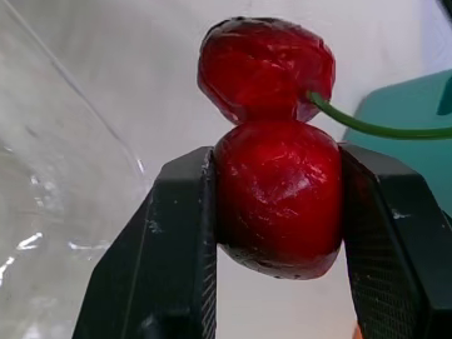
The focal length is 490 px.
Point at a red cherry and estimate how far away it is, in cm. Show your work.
Position in the image: (261, 64)
Edges: (198, 70), (333, 70)
Size in pixels = 333 − 198 = 135 px
True size ≈ 2.8 cm
Distance from the camera = focal length × true size / size in pixels = 490 × 2.8 / 135 = 10.2 cm
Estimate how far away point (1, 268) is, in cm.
22.8
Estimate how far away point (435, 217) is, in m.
0.069
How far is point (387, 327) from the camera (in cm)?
6.6
